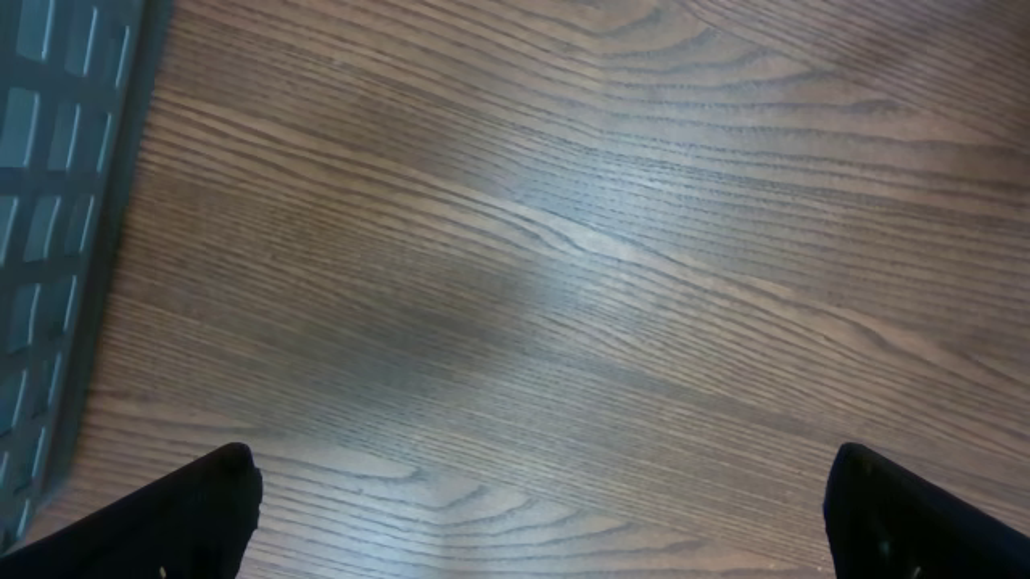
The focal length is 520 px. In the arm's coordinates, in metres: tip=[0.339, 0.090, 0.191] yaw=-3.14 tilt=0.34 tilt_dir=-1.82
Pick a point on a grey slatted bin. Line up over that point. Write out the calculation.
Grey slatted bin: at (81, 45)
Going straight down, the gripper lands at: (484, 307)
Gap right in the image ≈ -0.150 m
Gap up in the image ≈ 0.109 m
Image right, in the arm's axes = (cos(yaw), sin(yaw)) = (cos(-3.14), sin(-3.14)) = (-1.000, -0.002)
Image up, in the arm's axes = (-sin(yaw), cos(yaw)) = (0.002, -1.000)
Move = gap right × image right + gap up × image up = -0.150 × (-1.000, -0.002) + 0.109 × (0.002, -1.000) = (0.150, -0.109) m
New position = tip + move = (0.339, 0.090) + (0.150, -0.109) = (0.489, -0.019) m
Distance to move = √(0.150² + (-0.109)²) = 0.185 m
Lined up before moving (within 0.02 m)? 0.185 ≥ 0.02, so no
